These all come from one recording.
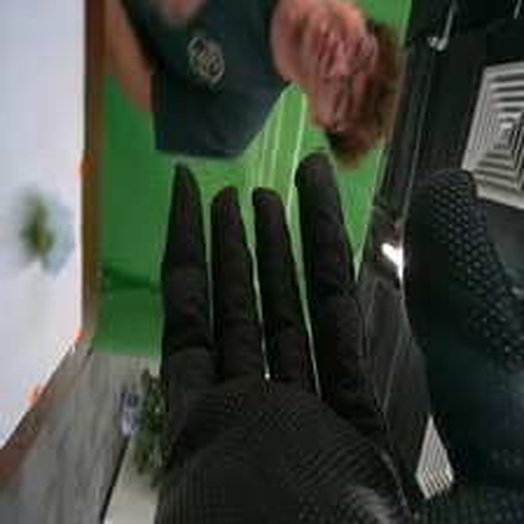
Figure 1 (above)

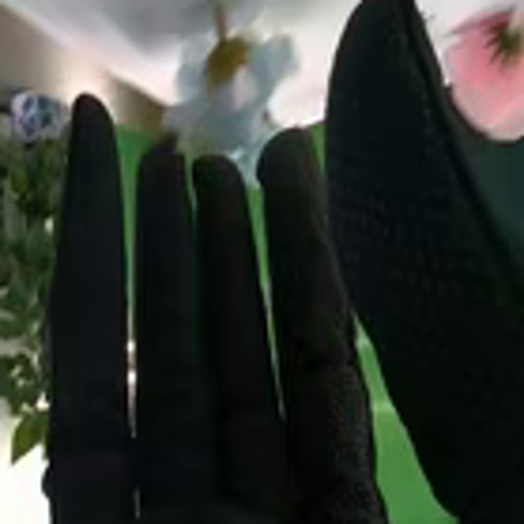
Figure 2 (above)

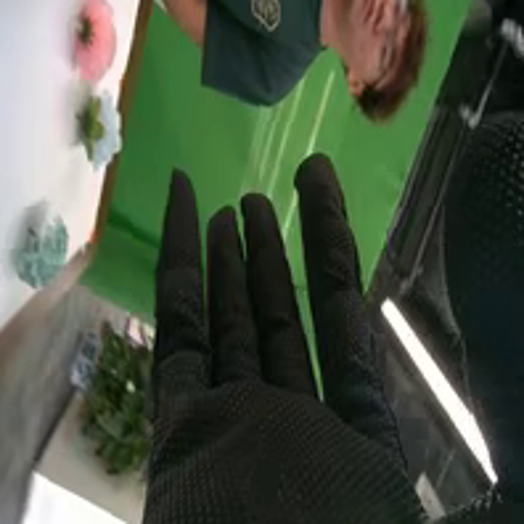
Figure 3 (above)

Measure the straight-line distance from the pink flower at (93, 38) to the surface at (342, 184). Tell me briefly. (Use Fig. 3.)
roughly 1.34 m

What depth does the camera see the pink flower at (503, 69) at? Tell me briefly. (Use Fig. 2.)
Somewhere near 0.22 m.

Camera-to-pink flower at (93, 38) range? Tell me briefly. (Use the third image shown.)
Estimated at 0.26 m.

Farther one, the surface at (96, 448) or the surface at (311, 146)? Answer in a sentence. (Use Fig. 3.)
It's the surface at (96, 448).

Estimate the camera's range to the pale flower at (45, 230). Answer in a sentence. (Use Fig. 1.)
That's 0.26 m.

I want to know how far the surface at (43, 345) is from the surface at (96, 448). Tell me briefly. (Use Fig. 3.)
Somewhere around 0.66 m.

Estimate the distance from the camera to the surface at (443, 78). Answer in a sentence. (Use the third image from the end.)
It's 2.21 m away.

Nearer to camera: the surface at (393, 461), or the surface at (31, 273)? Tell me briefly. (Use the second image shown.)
Going with the surface at (393, 461).

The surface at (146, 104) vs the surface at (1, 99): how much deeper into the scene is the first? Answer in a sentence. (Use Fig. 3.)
It's 1.13 m deeper.

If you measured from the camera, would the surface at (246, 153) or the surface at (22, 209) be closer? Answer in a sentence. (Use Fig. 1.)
The surface at (22, 209) is closer to the camera.

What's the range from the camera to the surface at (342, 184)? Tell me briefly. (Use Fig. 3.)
About 1.48 m.

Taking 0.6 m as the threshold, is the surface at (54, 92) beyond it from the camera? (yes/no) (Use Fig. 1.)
no

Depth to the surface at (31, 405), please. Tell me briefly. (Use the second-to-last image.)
2.52 m, roughly.

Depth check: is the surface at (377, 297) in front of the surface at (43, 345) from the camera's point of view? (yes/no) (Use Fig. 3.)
no

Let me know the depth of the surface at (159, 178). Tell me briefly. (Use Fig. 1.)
1.31 m from the camera.

